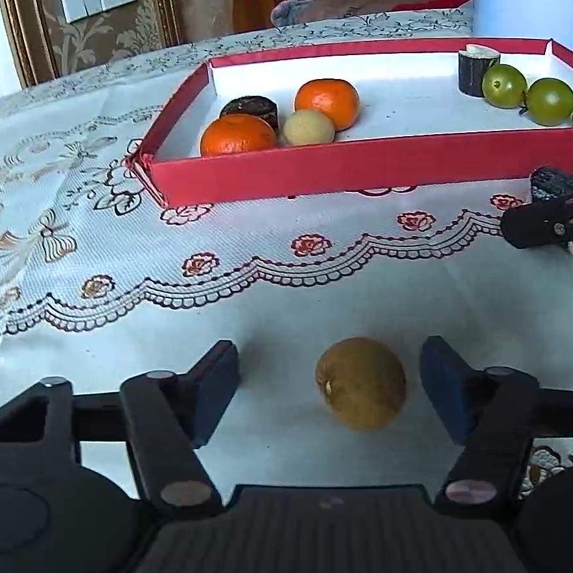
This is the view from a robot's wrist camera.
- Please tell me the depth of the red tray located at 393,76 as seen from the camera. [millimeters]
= 404
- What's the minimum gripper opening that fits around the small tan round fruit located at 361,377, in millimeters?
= 25
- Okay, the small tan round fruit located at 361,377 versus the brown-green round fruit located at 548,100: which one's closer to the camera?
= small tan round fruit
